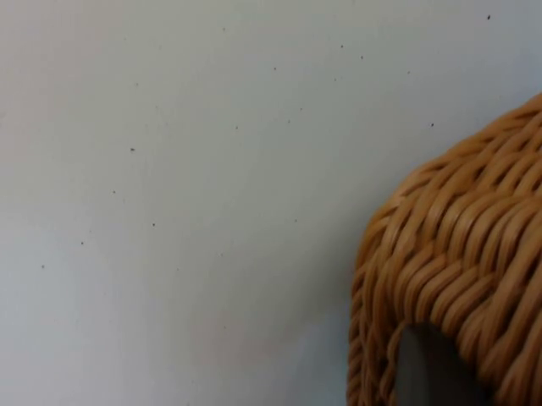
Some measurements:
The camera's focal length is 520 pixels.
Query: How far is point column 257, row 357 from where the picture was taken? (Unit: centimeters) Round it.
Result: Roughly 22 cm.
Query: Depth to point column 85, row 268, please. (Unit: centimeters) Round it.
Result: Estimated at 16 cm.
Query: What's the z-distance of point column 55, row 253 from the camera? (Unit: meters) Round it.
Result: It's about 0.16 m away.
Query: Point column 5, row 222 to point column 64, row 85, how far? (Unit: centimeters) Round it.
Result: Straight line: 4 cm.
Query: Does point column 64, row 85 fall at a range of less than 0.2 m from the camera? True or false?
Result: true
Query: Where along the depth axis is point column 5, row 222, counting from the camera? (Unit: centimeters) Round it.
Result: Depth: 15 cm.
